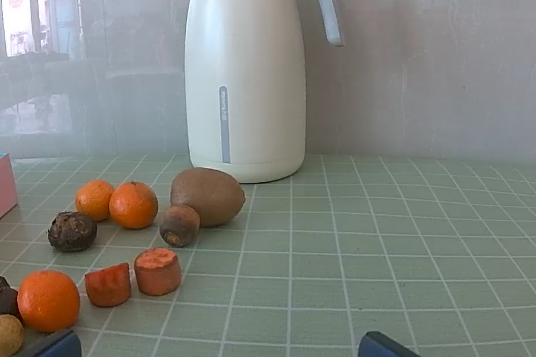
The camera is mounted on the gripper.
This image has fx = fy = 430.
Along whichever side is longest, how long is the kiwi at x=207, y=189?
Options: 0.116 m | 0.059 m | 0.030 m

0.059 m

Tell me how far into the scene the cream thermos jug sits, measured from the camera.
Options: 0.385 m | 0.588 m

0.385 m

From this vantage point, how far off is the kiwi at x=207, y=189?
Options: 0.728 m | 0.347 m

0.347 m

